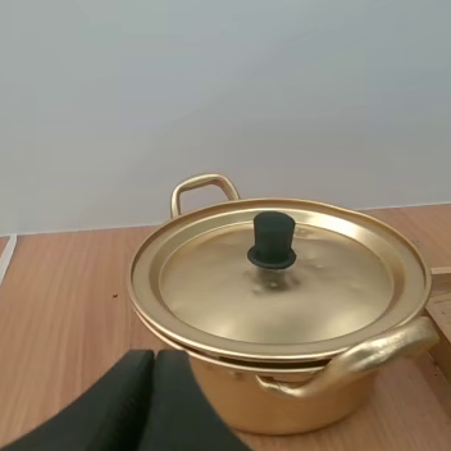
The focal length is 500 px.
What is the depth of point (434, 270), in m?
0.365
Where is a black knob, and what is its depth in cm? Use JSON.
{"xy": [273, 254], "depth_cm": 27.7}
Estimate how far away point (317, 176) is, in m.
0.487
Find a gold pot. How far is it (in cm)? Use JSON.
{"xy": [287, 299], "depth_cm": 25.8}
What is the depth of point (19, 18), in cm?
39.3
